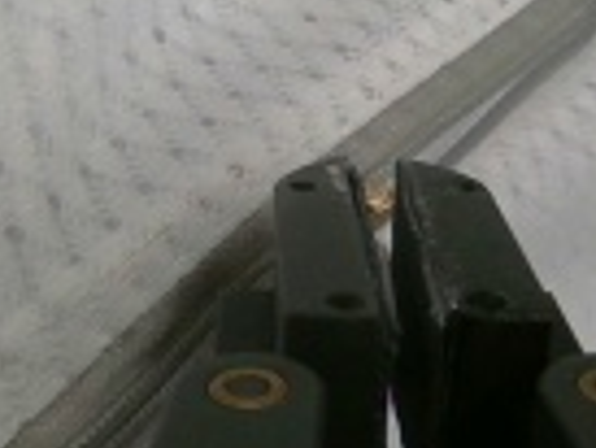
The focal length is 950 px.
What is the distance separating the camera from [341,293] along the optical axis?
0.273 ft

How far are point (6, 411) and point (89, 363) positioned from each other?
0.035 feet

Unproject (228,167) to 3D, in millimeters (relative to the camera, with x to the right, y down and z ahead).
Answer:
(-9, -8, 128)

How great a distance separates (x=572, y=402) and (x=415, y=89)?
97 mm

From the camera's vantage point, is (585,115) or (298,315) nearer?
(298,315)

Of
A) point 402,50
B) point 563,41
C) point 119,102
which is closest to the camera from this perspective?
point 119,102

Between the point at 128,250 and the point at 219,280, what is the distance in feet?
0.042

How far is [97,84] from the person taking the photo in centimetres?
13.0

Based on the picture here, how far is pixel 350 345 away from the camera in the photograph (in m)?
0.080

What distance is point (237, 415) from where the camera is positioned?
2.71 inches

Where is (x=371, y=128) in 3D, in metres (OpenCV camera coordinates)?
(0.012, -0.015, 0.151)

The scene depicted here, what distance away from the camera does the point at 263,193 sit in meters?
0.131

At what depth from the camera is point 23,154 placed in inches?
4.79

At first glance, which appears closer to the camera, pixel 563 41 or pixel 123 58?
pixel 123 58

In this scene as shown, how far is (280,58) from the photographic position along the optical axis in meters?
0.146

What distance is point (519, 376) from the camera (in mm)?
79

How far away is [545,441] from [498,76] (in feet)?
0.373

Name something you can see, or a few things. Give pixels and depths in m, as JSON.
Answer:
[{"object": "zipper tape", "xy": [545, 54], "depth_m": 0.183}]
